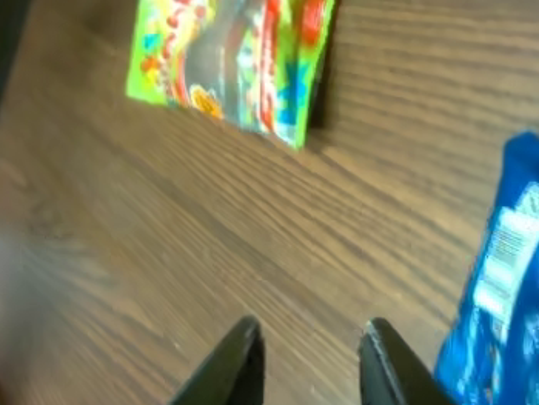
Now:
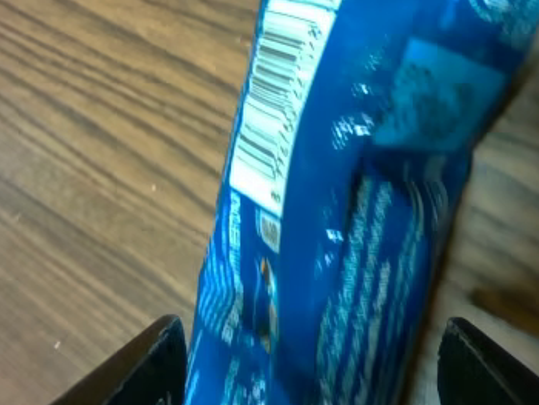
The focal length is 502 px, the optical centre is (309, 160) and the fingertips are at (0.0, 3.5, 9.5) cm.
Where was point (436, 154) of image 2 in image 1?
out of view
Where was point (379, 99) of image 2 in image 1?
out of view
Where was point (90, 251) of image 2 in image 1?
[343, 327]
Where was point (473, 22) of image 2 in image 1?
out of view
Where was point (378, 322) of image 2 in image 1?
out of view
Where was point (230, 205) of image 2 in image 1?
[472, 314]
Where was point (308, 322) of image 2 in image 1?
[520, 384]
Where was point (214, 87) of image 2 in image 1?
[447, 238]
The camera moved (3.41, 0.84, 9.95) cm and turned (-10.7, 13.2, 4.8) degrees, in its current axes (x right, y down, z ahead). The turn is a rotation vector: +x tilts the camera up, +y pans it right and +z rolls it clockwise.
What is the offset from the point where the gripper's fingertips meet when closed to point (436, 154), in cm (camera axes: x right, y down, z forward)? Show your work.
Same point in image 1: out of view, so can't triangulate
Depth ≈ 9.2 cm
Right of the camera = (x - centre x) × depth / focal length = (436 - 309) × 9.2 / 502 = 2.3 cm
Down from the camera = (y - centre y) × depth / focal length = (154 - 160) × 9.2 / 502 = -0.1 cm
Offset = (right, down, depth) - fingertips = (2.3, -0.1, 9.2) - (0.0, 3.5, 9.5) = (2.3, -3.6, -0.3) cm
Would closing now pinch that exact spot? no
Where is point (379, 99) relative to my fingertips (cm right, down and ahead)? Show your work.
Same point in image 1: out of view, so can't triangulate
Depth ≈ 8.1 cm
Right of the camera = (x - centre x) × depth / focal length = (379 - 309) × 8.1 / 502 = 1.1 cm
Down from the camera = (y - centre y) × depth / focal length = (99 - 160) × 8.1 / 502 = -1.0 cm
Offset = (right, down, depth) - fingertips = (1.1, -1.0, 8.1) - (0.0, 3.5, 9.5) = (1.1, -4.5, -1.4) cm
Would closing now pinch that exact spot? no
